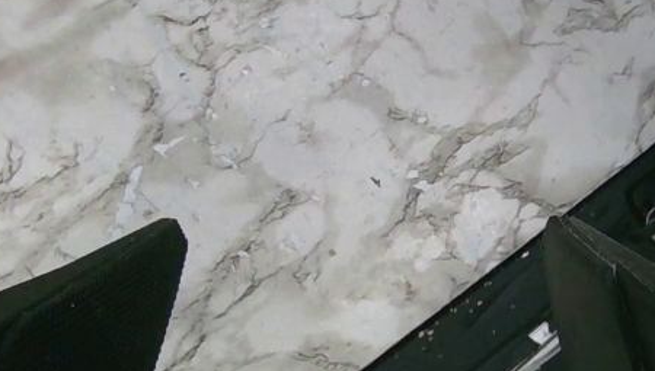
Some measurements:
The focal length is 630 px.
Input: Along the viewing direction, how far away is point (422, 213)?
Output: 41.4 cm
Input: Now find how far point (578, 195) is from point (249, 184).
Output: 23.7 cm
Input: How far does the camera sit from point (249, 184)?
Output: 38.7 cm
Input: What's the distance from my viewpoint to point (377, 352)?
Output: 39.7 cm
